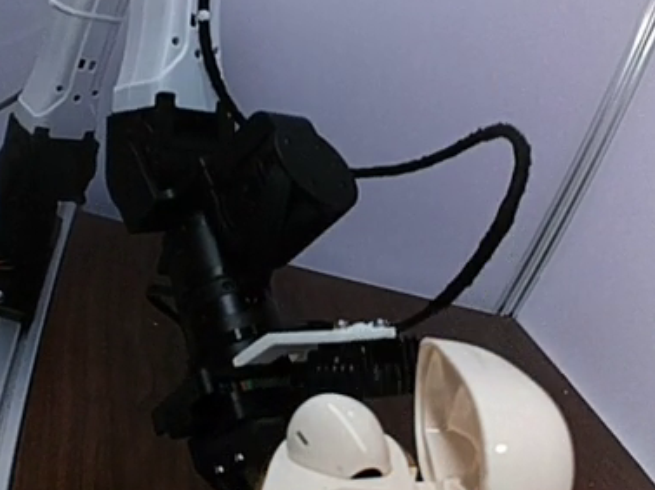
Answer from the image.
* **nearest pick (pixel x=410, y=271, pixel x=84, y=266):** pixel x=84, y=266
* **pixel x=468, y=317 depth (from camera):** 879 mm
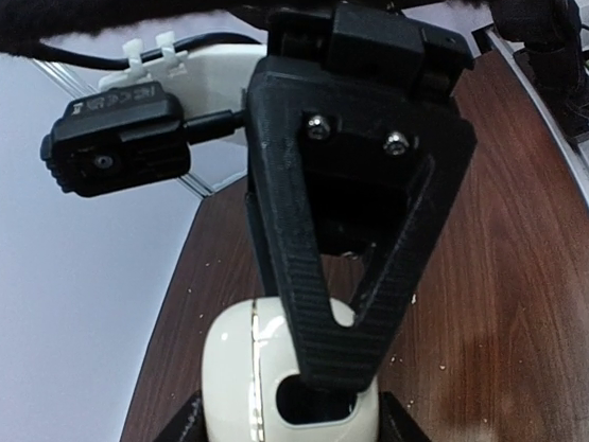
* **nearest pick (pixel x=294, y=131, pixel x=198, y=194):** pixel x=294, y=131
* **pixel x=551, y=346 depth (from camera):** 212 mm
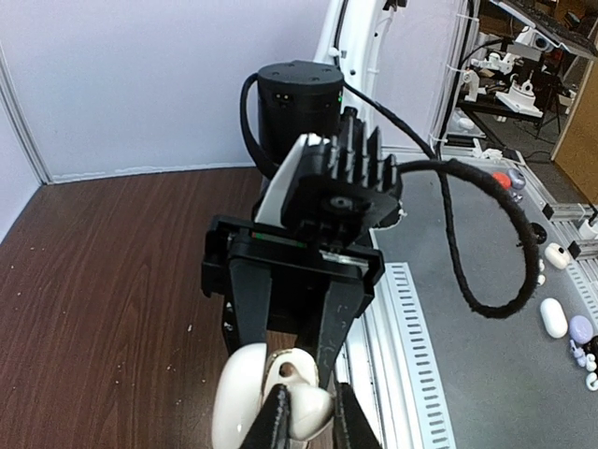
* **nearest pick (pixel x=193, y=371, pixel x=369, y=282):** pixel x=369, y=282
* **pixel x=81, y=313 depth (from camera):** 382 mm
